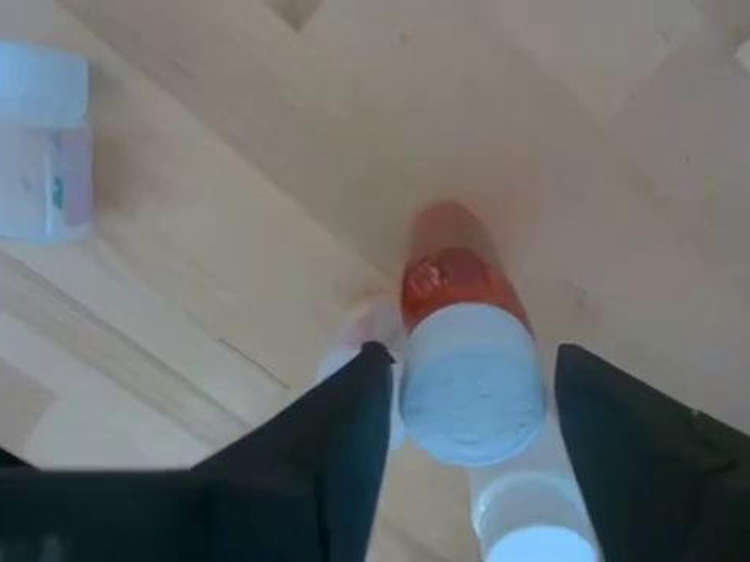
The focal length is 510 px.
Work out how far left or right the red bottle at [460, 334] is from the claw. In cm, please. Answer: 0.3 centimeters left, roughly.
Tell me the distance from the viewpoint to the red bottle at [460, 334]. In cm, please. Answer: Close to 11.0 centimeters.
